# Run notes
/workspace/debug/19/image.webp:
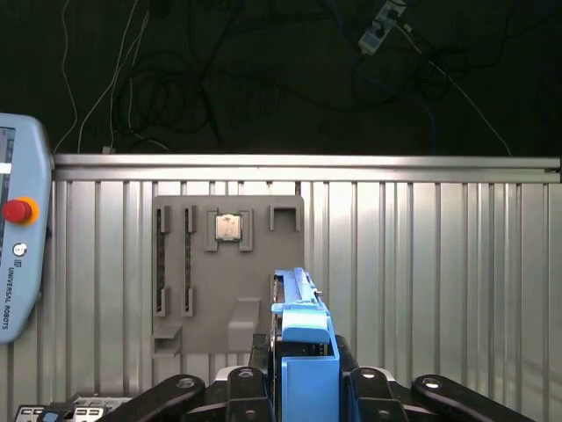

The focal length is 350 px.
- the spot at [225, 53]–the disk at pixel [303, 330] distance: 1.37 m
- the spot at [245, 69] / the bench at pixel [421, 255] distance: 1.08 m
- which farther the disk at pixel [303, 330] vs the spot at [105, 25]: the spot at [105, 25]
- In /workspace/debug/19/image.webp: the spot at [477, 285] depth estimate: 0.50 m
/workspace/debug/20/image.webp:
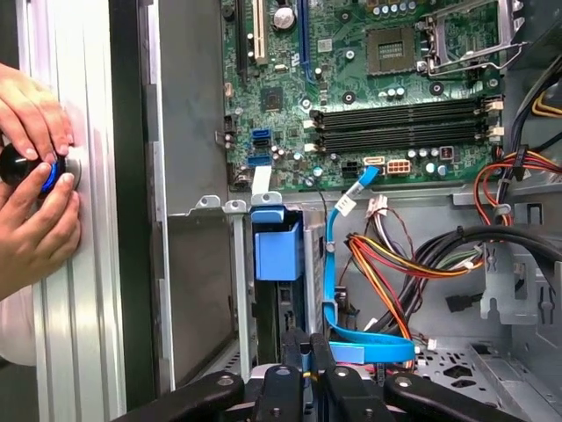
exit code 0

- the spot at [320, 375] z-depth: 0.12 m
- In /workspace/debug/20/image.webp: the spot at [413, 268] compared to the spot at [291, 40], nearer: the spot at [413, 268]
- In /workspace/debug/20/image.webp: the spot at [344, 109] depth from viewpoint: 0.32 m
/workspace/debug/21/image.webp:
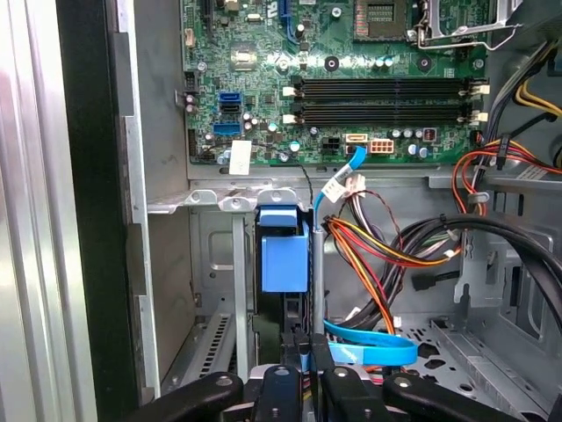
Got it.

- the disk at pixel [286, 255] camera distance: 0.16 m
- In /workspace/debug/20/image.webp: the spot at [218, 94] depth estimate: 0.34 m
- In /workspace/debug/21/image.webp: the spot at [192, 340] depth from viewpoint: 0.30 m
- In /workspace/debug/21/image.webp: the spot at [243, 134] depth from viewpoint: 0.29 m
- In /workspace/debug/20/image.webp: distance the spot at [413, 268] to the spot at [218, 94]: 0.24 m
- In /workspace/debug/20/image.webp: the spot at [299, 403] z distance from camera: 0.09 m
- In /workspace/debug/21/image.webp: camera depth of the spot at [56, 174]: 0.32 m
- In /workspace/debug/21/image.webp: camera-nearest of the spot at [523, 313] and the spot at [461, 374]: the spot at [461, 374]
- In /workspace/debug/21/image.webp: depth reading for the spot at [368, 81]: 0.28 m
